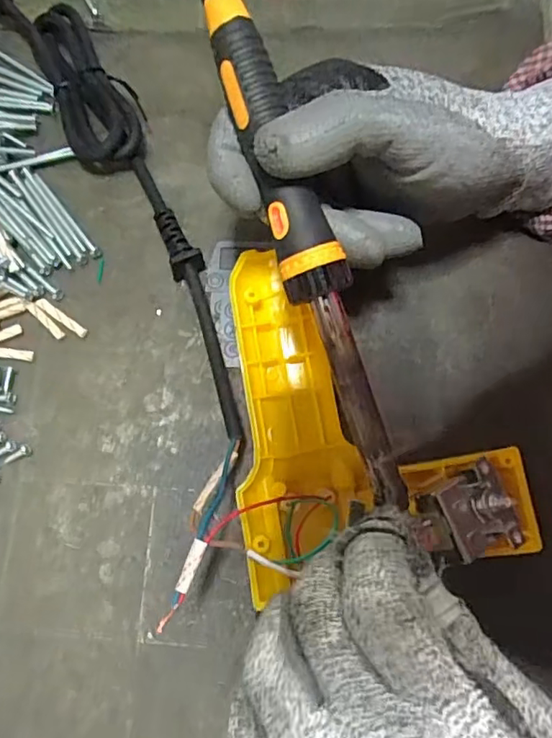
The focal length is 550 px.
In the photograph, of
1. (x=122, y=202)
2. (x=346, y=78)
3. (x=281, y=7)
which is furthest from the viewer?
(x=281, y=7)

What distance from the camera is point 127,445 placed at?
261 mm

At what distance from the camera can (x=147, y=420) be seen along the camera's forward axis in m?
0.265

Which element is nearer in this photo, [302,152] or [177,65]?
[302,152]

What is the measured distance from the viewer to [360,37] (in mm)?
337

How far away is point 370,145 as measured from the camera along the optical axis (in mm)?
193

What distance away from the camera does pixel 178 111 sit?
317 millimetres

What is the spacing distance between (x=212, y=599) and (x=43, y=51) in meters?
0.315

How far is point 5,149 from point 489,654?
32.7cm

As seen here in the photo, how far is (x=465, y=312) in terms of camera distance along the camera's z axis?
28.6 cm

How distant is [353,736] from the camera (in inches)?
5.71

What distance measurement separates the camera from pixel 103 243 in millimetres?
293

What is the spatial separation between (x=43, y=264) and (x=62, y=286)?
1.6cm

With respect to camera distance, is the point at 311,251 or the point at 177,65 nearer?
the point at 311,251

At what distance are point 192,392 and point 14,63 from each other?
8.91 inches

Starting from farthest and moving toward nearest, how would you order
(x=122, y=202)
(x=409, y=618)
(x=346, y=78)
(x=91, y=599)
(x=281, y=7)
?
(x=281, y=7)
(x=122, y=202)
(x=91, y=599)
(x=346, y=78)
(x=409, y=618)

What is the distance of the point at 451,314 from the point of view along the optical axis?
28.6cm

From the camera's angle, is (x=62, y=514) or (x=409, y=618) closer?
(x=409, y=618)

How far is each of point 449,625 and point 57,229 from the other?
258mm

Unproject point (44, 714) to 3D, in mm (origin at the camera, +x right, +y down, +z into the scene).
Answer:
(-101, 151, 225)

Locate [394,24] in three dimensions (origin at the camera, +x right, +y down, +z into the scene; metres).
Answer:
(0.067, -0.198, 0.335)

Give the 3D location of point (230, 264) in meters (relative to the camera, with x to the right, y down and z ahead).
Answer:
(-0.025, -0.054, 0.291)

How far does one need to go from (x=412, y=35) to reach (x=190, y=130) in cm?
14.1
